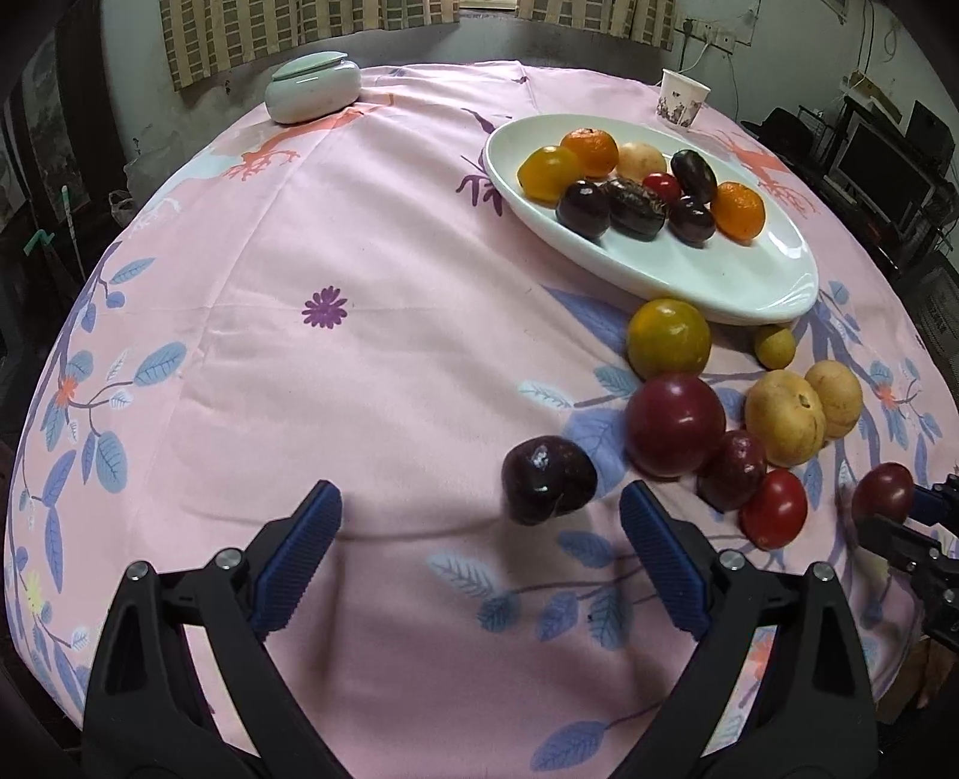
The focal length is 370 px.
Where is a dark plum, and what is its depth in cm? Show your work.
Position in the image: (548, 479)
Edges: (503, 493), (592, 461)
Span in pixels = sqrt((592 - 503)^2 + (493 - 461)^2) = 95 px
Real span: about 3.1 cm
Distance from the camera = focal length * real span / span in pixels = 370 * 3.1 / 95 = 12.1 cm
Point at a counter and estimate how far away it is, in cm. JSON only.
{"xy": [299, 389], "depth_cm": 14.9}
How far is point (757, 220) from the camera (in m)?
0.20
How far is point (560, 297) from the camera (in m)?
0.18
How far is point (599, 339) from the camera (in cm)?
16.6
